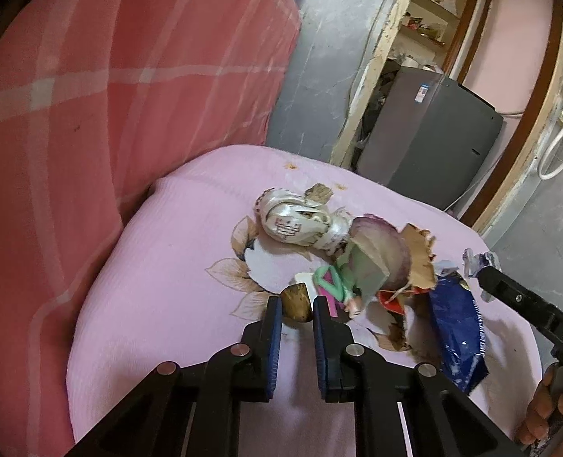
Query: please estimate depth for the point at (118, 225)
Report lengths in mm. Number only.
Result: 144
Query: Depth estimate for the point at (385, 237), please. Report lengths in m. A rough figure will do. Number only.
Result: 0.13
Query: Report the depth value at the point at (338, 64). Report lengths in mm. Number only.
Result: 519
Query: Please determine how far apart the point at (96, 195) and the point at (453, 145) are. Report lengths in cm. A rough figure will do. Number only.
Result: 129
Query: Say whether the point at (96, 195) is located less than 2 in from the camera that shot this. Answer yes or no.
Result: no
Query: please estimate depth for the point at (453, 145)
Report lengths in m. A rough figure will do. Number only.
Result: 0.90
